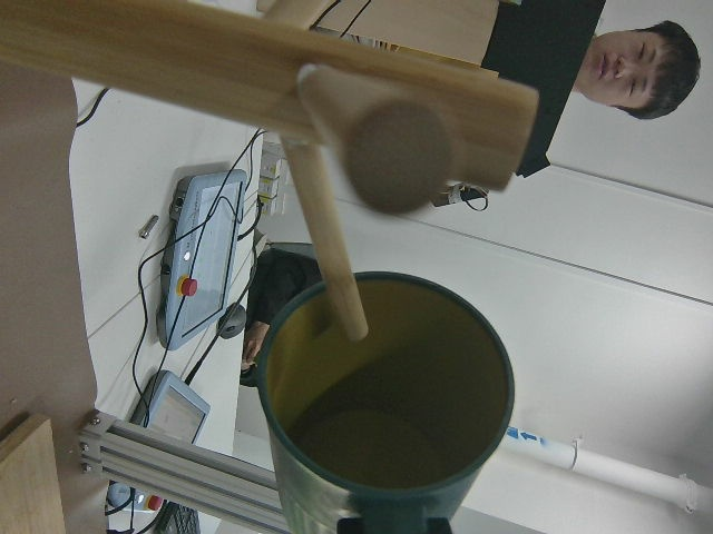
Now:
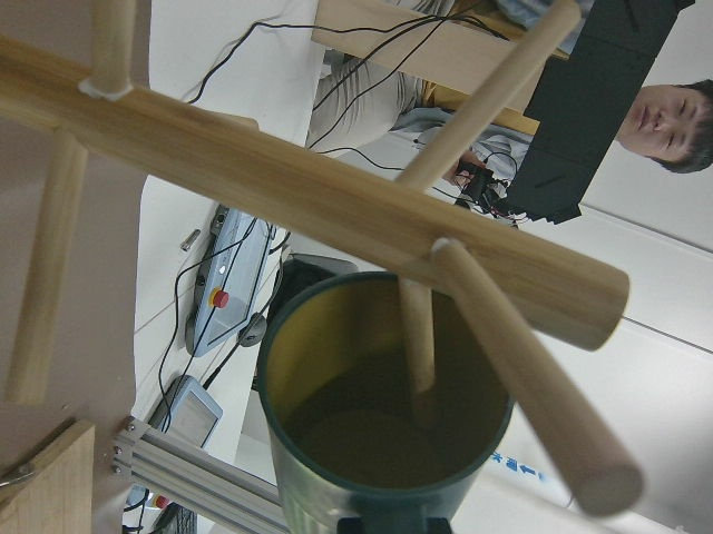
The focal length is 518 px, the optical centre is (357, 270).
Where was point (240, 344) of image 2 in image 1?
[219, 335]
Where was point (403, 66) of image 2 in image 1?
[354, 26]
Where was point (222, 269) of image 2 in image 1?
[187, 256]
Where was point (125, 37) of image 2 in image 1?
out of view
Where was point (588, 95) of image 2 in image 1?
[543, 39]
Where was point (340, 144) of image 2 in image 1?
hidden
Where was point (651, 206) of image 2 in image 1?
[623, 160]
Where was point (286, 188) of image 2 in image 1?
[118, 30]
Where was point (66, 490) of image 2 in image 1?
[27, 489]
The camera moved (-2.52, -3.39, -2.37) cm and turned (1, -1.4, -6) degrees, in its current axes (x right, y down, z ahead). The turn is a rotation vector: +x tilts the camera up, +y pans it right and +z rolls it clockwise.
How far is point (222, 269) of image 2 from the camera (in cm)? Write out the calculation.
In image 1: (187, 256)
Lens distortion: small
Corrected for the turn = (187, 256) rotated by (-1, 1.4, 6) degrees = (203, 248)
Shift in y = 248 - 269 = -21 px
Pixels from centre = 248 - 270 = -22 px
Depth = (focal length × move down - pixels from centre × move ahead) / shift = (518 × (-3.39) - (-22) × (-2.37)) / (-21) = (-1756.02 - 52.14) / (-21) = -1808.16 / (-21) = 86.1 cm
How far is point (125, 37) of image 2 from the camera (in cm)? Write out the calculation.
In image 1: out of view, so can't triangulate
Depth by eye ≈ 13.2 cm
